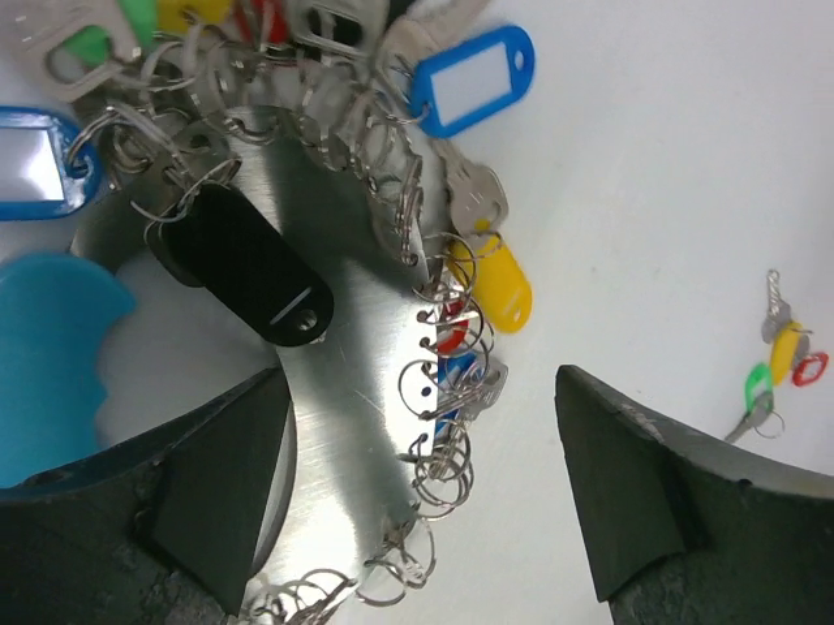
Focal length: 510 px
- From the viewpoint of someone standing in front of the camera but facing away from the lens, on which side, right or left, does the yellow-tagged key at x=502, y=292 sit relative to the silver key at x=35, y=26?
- right
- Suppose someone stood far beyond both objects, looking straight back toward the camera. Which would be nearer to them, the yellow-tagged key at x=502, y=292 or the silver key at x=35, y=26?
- the yellow-tagged key
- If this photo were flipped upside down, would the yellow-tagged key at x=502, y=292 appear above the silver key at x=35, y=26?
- yes
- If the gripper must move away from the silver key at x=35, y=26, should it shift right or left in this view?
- right
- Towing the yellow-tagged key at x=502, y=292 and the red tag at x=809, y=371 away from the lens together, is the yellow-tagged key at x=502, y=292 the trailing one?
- yes
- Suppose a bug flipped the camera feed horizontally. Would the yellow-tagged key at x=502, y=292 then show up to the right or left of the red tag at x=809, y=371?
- right
